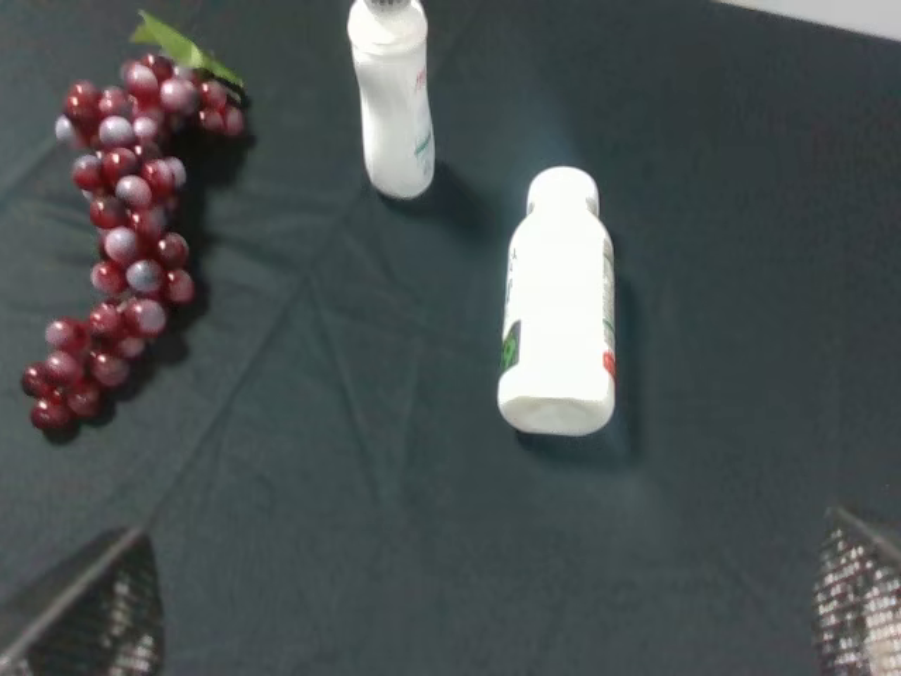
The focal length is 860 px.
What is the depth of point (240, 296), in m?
0.49
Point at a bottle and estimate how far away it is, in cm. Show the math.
Pixel: (558, 362)
Endpoints: (505, 296), (613, 305)
Apparent size = sqrt((613 - 505)^2 + (305 - 296)^2) = 108 px
Physical size: about 5.6 cm
Distance from the camera = focal length * physical size / apparent size = 860 * 5.6 / 108 = 44.6 cm
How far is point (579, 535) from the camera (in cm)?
40.8
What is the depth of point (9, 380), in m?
0.46
